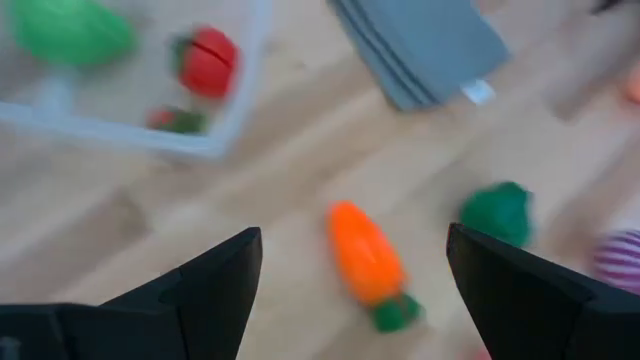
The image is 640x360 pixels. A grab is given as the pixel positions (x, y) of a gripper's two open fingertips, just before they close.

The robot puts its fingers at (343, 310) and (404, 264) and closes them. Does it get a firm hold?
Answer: Yes

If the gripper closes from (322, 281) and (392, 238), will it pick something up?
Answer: Yes

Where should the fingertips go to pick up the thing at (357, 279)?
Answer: [[325, 285], [393, 244]]

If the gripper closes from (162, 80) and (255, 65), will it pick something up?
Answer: Yes

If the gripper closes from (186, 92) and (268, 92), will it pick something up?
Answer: No

